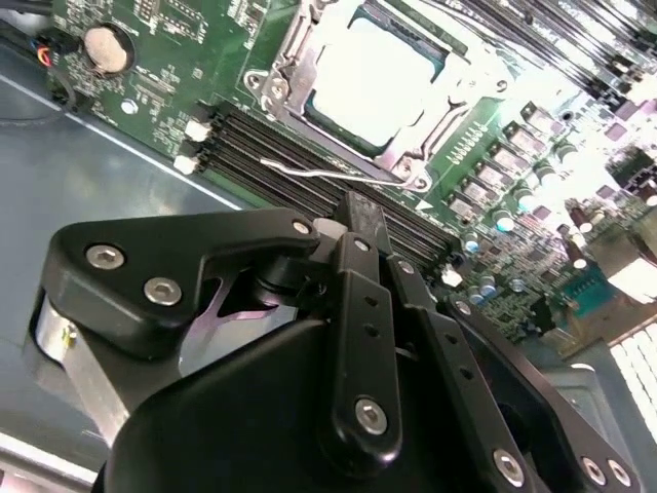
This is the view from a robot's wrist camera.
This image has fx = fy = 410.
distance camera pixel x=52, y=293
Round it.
0.07 m
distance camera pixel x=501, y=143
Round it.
0.18 m
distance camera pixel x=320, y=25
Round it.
0.16 m
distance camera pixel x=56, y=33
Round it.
0.19 m
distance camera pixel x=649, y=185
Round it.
0.18 m
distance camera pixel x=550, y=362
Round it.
0.22 m
